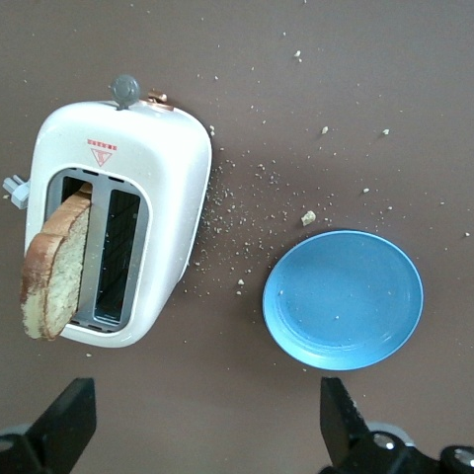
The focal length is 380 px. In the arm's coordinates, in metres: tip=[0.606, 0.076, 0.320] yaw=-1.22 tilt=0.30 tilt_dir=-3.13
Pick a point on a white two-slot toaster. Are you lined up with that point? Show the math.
White two-slot toaster: at (118, 237)
Spot straight below the gripper: (250, 196)
Offset right in the picture ≈ -0.117 m
Offset up in the picture ≈ -0.006 m
Picture right, in the arm's axes = (cos(yaw), sin(yaw)) = (cos(-1.22), sin(-1.22)) = (0.344, -0.939)
Picture up, in the arm's axes = (-sin(yaw), cos(yaw)) = (0.939, 0.344)
Move = offset right × picture right + offset up × picture up = -0.117 × (0.344, -0.939) + (-0.006) × (0.939, 0.344) = (-0.046, 0.108) m
Goal = tip + move = (0.606, 0.076) + (-0.046, 0.108) = (0.560, 0.184) m
Length of the move = √((-0.046)² + 0.108²) = 0.117 m
Lined up (within 0.02 m)? 0.117 ≥ 0.02, so no
